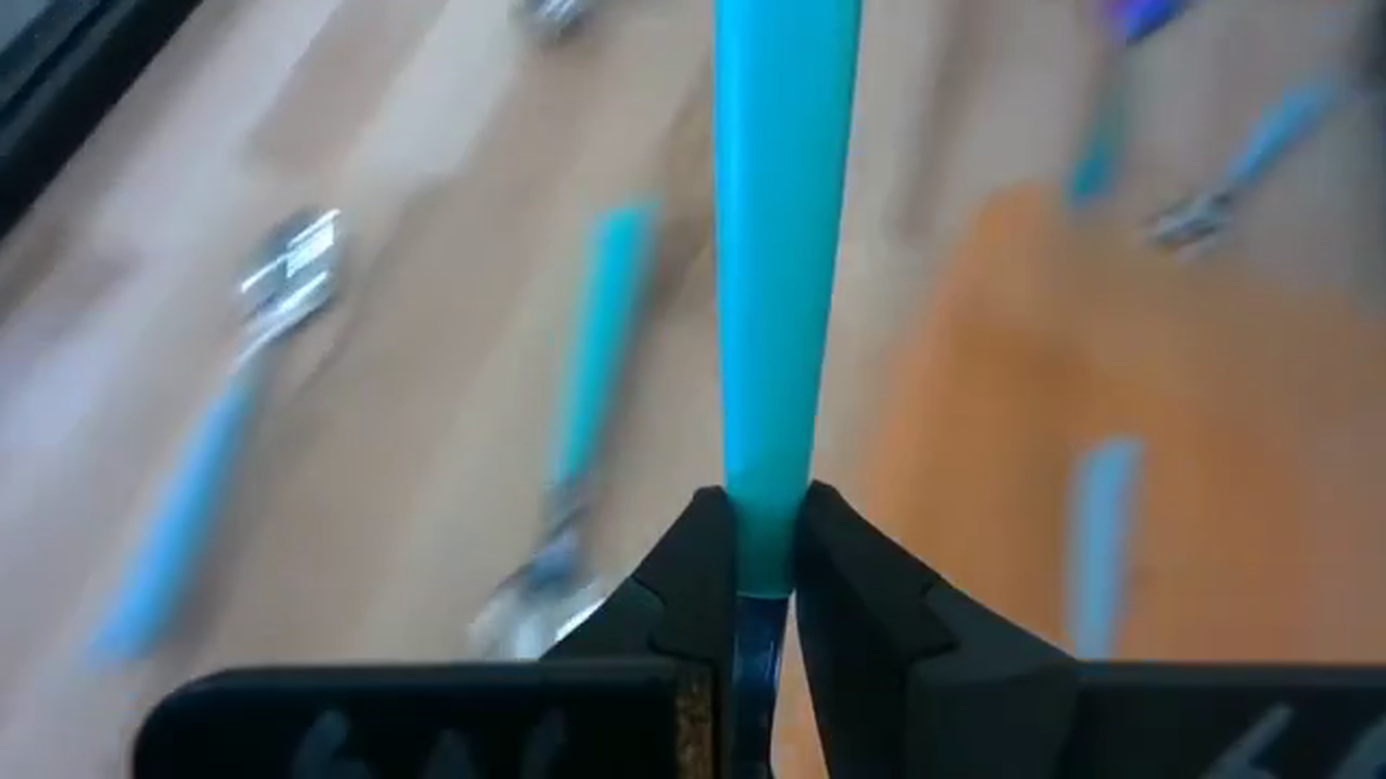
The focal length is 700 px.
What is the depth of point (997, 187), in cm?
31.7
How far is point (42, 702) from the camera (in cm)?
21.4
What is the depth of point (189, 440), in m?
0.245
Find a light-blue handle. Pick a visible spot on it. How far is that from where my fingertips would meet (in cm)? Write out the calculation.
Where the fingertips would meet: pixel (764, 519), depth ≈ 11.0 cm
Light-blue handle: pixel (161, 574), depth ≈ 22.5 cm
Forward = object depth - fingertip depth = 22.5 - 11.0 = 11.5 cm
Right of the fingertips ≈ -18.5 cm
Down from the fingertips ≈ 3.9 cm
Distance = sqrt(forward^2 + right^2 + down^2) = sqrt(11.5^2 + (-18.5)^2 + 3.9^2) = 22.1 cm
